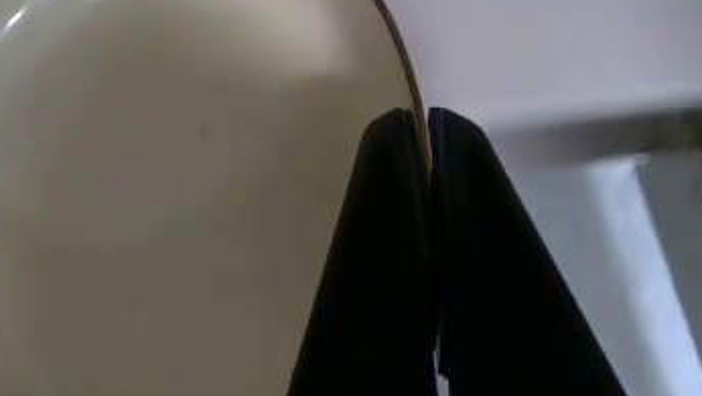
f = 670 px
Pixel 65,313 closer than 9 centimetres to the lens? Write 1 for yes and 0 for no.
0

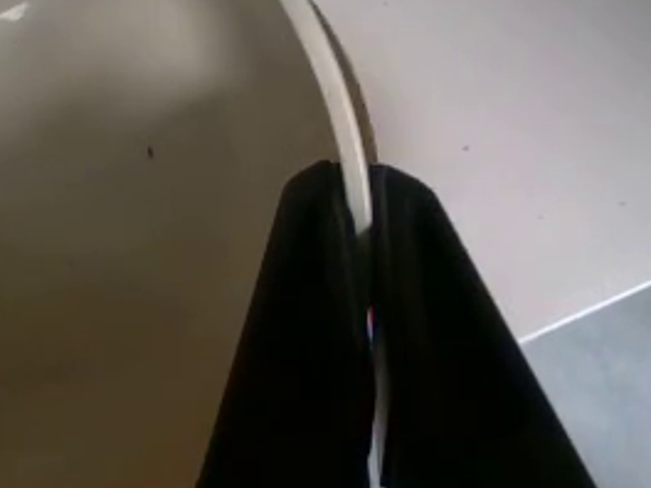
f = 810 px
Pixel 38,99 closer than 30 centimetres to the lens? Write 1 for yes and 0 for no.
1

